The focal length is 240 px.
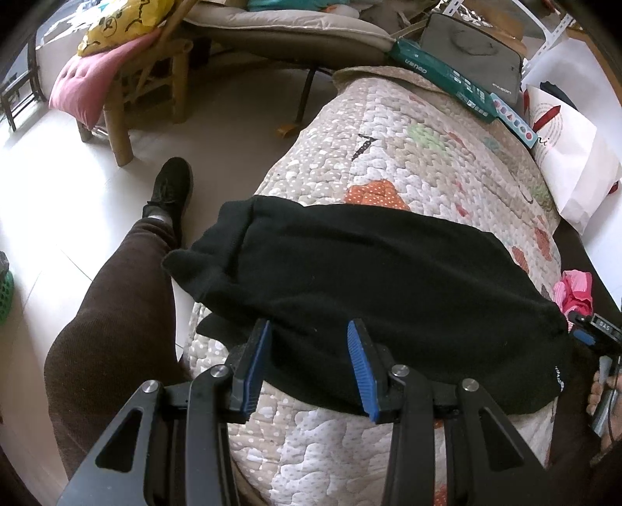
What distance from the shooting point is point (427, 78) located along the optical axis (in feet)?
1.345

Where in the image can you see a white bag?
[571,156]

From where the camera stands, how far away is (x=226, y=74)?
2.646 ft

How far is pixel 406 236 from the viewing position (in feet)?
0.624

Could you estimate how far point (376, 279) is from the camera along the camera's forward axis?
6.64 inches

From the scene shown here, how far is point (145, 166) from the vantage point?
1.706 feet

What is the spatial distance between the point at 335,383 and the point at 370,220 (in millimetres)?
127

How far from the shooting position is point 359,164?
0.786 feet

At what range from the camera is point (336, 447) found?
0.121 metres

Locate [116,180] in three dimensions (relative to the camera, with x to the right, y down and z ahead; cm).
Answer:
(-54.0, -22.9, 47.9)

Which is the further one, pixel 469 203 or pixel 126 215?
pixel 126 215

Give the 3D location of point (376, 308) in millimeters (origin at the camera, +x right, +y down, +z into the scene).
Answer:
(47, 33, 162)

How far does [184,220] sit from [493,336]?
0.585 meters

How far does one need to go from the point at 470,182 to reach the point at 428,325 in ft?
0.954

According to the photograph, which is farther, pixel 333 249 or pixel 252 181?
pixel 252 181

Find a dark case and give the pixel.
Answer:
(470, 51)

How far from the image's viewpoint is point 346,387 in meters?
0.130

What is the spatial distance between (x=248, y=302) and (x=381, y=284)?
0.094 metres

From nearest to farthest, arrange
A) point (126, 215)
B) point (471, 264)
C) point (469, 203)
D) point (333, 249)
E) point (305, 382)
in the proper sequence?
point (305, 382)
point (333, 249)
point (471, 264)
point (469, 203)
point (126, 215)

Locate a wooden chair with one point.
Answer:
(128,86)

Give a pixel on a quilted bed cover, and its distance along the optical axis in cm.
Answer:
[407, 156], 26.4 cm
